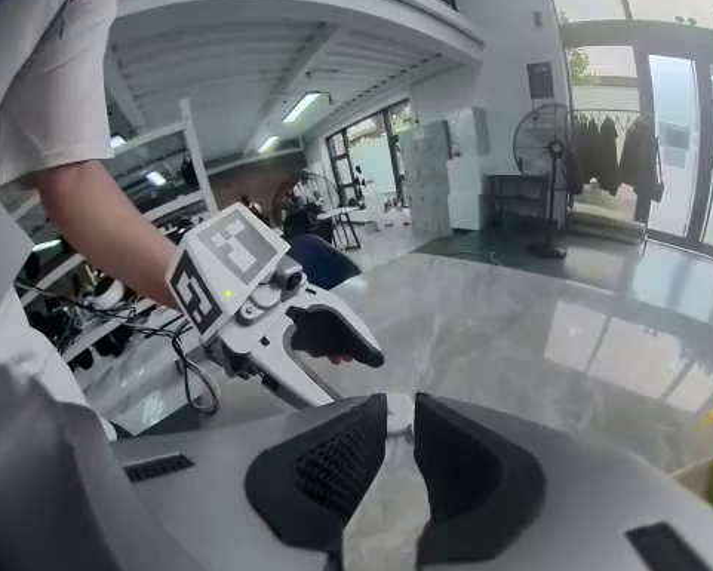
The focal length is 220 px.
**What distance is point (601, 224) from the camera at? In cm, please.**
Point (601, 224) has a depth from the camera of 176.4 cm.

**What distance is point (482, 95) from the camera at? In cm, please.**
Point (482, 95) has a depth from the camera of 220.8 cm.

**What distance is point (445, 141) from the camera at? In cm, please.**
Point (445, 141) has a depth from the camera of 265.1 cm.

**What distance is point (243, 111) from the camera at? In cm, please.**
Point (243, 111) has a depth from the camera of 315.6 cm.

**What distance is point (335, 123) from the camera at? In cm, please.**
Point (335, 123) has a depth from the camera of 472.0 cm.

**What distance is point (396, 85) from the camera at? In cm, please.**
Point (396, 85) has a depth from the camera of 306.0 cm.

